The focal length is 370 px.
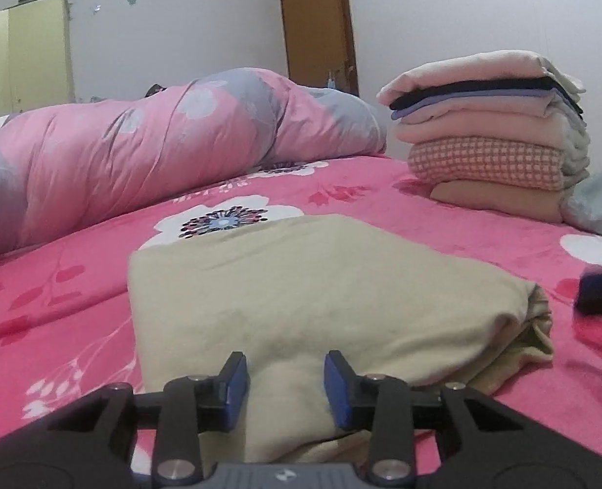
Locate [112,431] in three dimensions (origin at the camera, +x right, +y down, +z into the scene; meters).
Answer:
(-0.040, 0.039, 0.063)

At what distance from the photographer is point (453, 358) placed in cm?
14.1

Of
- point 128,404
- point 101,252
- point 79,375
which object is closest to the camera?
point 128,404

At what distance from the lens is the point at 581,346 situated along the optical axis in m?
0.192

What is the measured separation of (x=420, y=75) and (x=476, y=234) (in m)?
0.270

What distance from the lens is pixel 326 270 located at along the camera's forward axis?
0.683 ft

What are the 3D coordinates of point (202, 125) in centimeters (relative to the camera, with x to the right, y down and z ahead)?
(-20.2, -25.2, 71.8)

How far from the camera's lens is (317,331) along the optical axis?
0.152m

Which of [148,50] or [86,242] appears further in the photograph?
[148,50]

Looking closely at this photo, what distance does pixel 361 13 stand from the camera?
1853 mm

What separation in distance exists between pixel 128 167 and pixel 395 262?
0.567m

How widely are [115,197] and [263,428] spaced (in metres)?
0.618

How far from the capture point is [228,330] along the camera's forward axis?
0.504 feet

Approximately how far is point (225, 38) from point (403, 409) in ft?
9.561

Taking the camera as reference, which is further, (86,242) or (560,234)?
(86,242)

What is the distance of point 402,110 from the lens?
584 mm

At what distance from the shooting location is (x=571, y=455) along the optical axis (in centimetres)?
4.9

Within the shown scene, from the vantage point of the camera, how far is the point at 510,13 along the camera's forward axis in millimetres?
1105

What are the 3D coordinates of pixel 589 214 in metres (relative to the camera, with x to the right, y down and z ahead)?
(0.388, -0.051, 0.380)

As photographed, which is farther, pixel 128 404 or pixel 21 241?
pixel 21 241

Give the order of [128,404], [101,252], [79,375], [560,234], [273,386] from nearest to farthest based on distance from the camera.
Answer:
[128,404] < [273,386] < [79,375] < [560,234] < [101,252]

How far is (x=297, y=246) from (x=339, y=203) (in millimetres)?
358

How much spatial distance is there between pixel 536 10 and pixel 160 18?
236.2 centimetres
